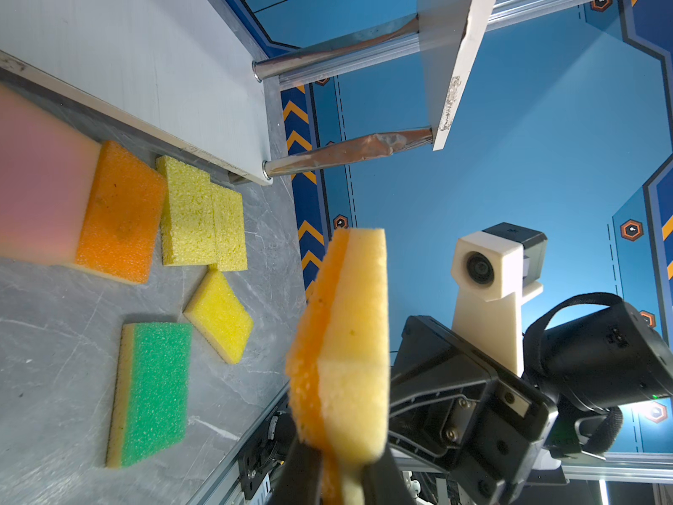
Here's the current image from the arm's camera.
which is nearer, pixel (484, 394) or pixel (70, 427)
pixel (484, 394)
which is nearer, pixel (73, 211) or pixel (392, 470)
pixel (392, 470)
which is nearer, pixel (68, 178) or pixel (194, 422)
pixel (68, 178)
How far does the camera sit from pixel (163, 377)?
approximately 29.8 cm
What is the distance between pixel (484, 394) and pixel (70, 427), measured point to point?
approximately 31.3 cm
Pixel (163, 377) is how far from pixel (194, 422)?
approximately 9.4 cm
Quick check: how far is pixel (68, 178) from pixel (73, 211)?
approximately 2.4 cm
